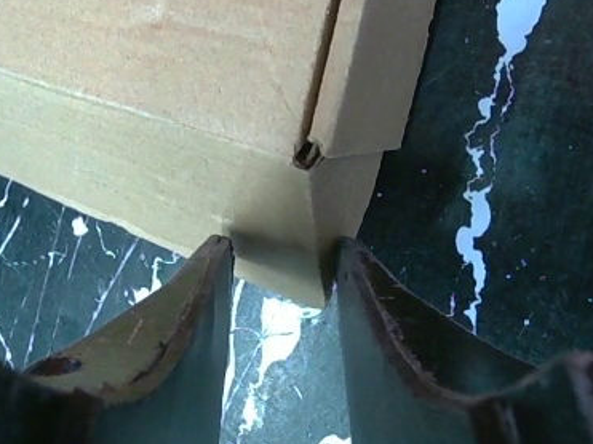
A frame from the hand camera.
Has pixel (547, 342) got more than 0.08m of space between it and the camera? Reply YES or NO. YES
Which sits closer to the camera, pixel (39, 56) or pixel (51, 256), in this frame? Pixel (39, 56) is closer.
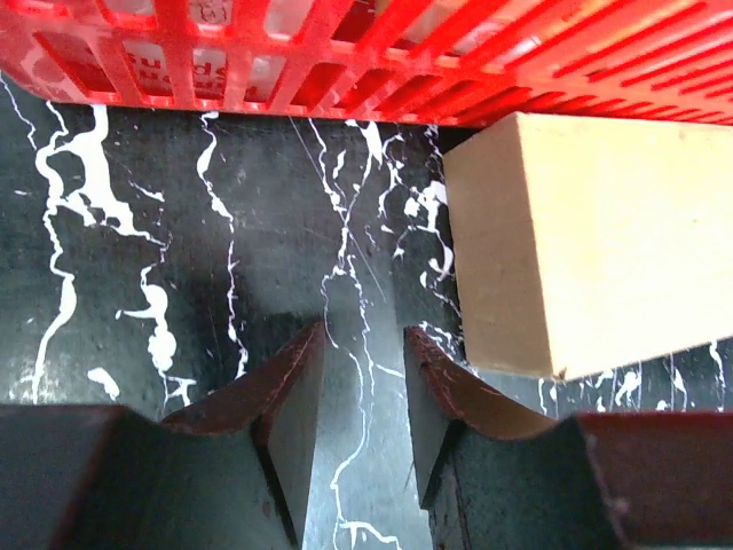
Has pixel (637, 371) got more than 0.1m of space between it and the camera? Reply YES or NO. YES
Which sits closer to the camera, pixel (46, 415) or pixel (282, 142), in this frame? Pixel (46, 415) is closer.
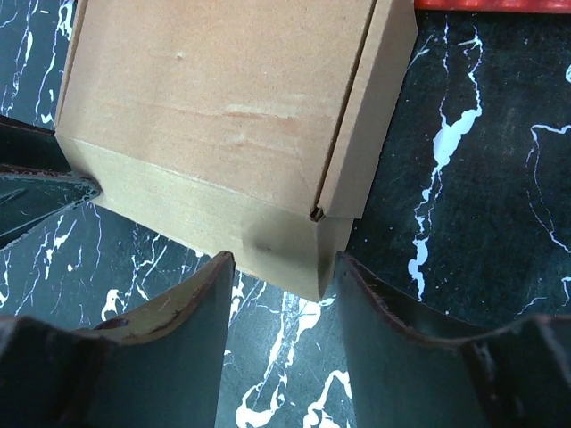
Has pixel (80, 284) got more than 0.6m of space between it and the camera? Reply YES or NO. NO
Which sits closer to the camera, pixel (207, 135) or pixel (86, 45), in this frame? Pixel (207, 135) is closer.
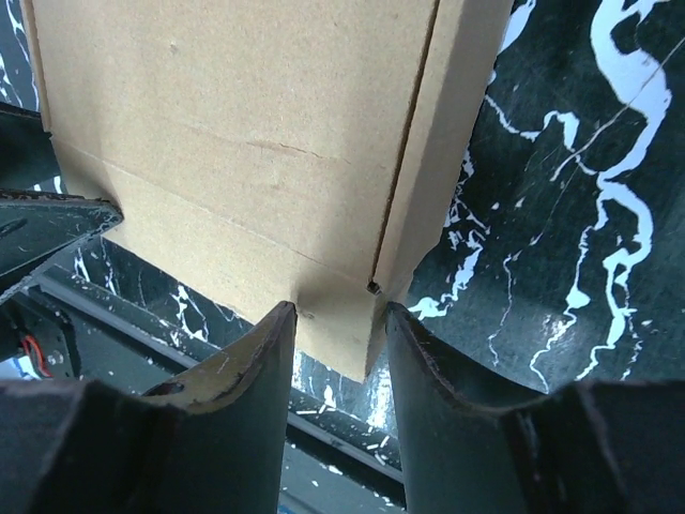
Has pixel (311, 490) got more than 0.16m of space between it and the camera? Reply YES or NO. YES
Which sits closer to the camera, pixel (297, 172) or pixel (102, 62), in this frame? Pixel (297, 172) is closer.
